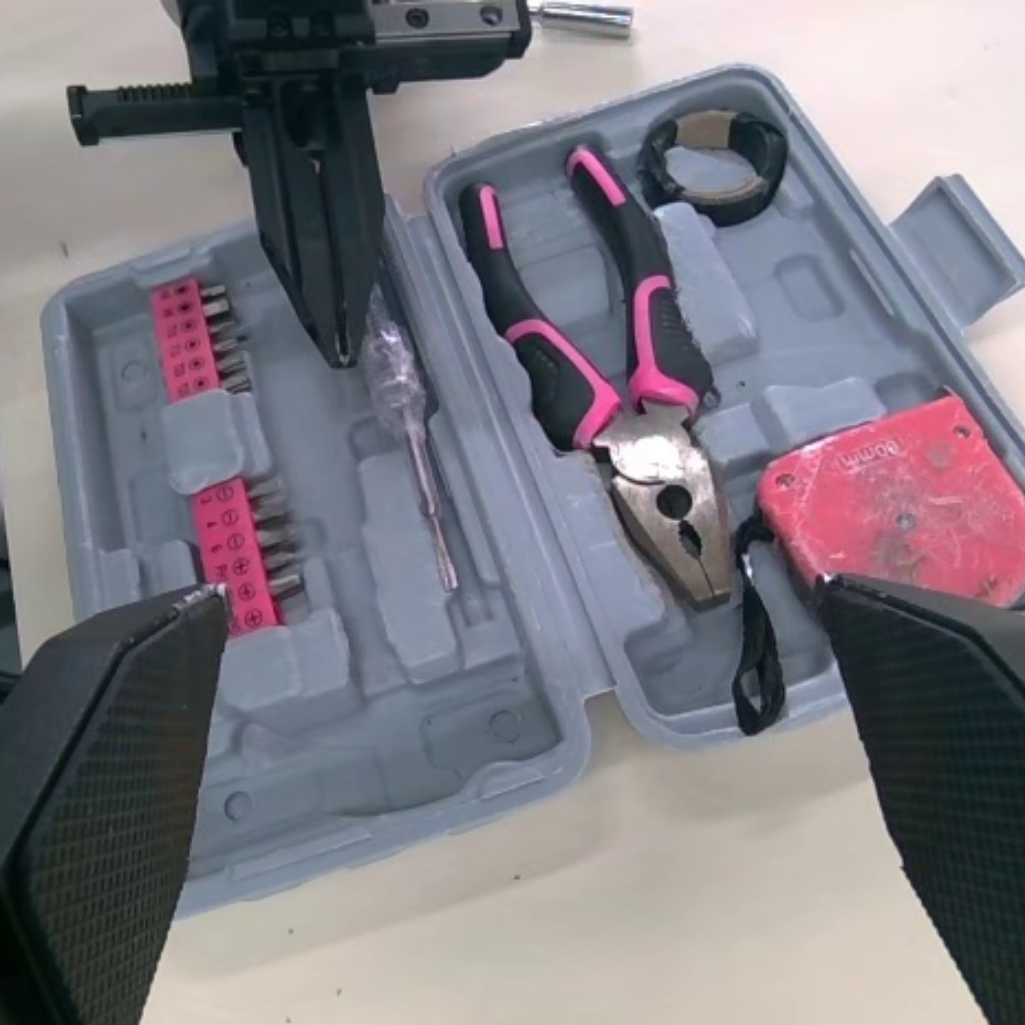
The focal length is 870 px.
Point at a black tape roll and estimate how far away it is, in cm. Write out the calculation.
Position in the image: (708, 131)
Edges: (645, 146), (779, 183)
Span in the image = sqrt((779 - 645)^2 + (183 - 146)^2) = 139 px
Real span: about 4.4 cm
Depth = focal length * real span / span in the image = 870 * 4.4 / 139 = 27.5 cm
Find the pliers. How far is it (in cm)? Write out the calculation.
Position in the image: (660, 475)
Edges: (537, 415), (702, 354)
Span in the image = sqrt((702 - 537)^2 + (415 - 354)^2) = 176 px
Real span: about 4.9 cm
Depth = focal length * real span / span in the image = 870 * 4.9 / 176 = 24.2 cm
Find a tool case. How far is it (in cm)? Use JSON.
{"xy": [408, 710], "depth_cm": 22.0}
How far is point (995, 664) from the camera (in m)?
0.071
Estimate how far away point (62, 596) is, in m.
0.254
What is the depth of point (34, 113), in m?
0.347
